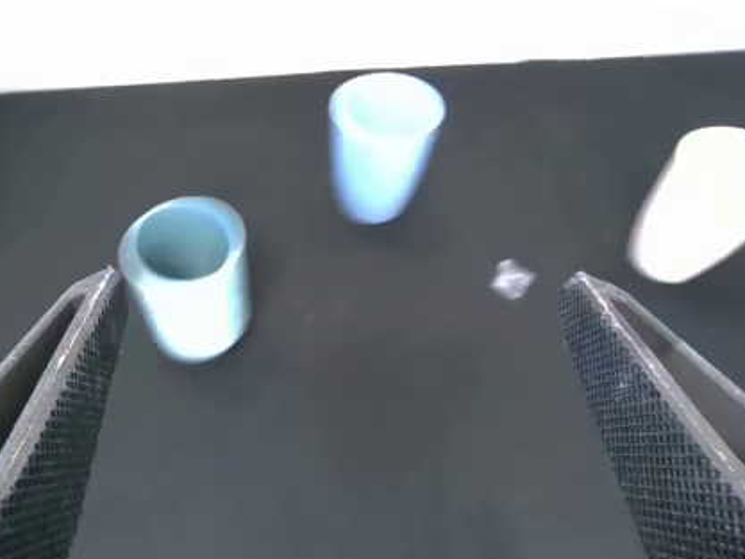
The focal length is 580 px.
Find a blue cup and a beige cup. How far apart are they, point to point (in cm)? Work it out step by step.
Blue cup: pixel (381, 145), depth ≈ 41.2 cm
Beige cup: pixel (717, 202), depth ≈ 39.3 cm
Gap in the image plane ≈ 23.3 cm
Depth gap = 41.2 − 39.3 = 1.9 cm
Distance = √(gap in the image plane² + depth gap²) = √(23.3² + 1.9²) = 23.4 cm
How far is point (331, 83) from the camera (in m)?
0.594
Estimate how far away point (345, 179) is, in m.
0.464
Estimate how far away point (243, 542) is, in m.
0.355
